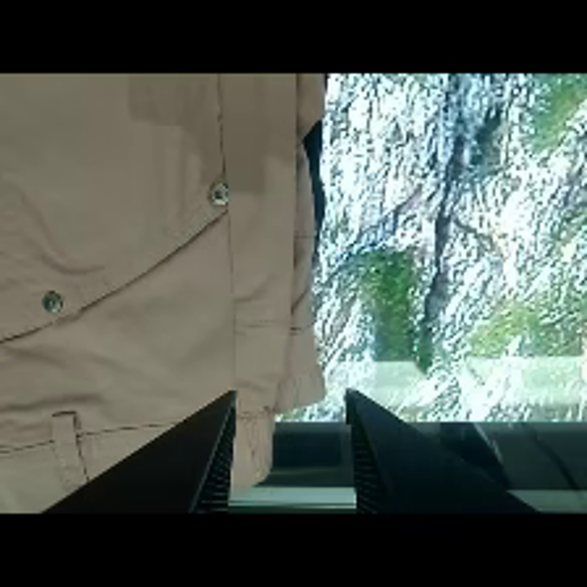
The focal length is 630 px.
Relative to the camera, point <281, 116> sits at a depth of 9.7 inches.
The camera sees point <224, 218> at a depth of 10.2 inches.
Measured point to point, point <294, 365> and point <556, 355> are 4.5 inches apart.
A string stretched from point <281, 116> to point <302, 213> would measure 1.6 inches.
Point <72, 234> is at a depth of 10.7 inches.
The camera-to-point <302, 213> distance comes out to 10.3 inches.
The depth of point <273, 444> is 12.4 inches.
